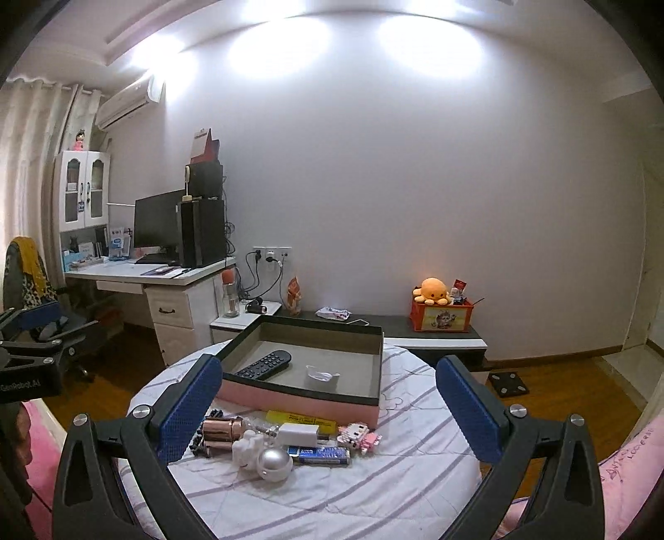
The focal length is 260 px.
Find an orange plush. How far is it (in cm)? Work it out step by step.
Pixel: (432, 293)
Endpoints: (431, 305), (432, 277)
Apparent span = sqrt((432 - 431)^2 + (305 - 277)^2) = 28 px
Actual span: about 14.1 cm
Depth = focal length * actual span / apparent span = 260 * 14.1 / 28 = 130.9 cm
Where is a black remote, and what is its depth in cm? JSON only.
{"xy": [275, 362], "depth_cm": 44.3}
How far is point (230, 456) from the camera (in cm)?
25.2
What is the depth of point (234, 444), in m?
0.231
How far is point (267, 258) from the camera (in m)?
1.482
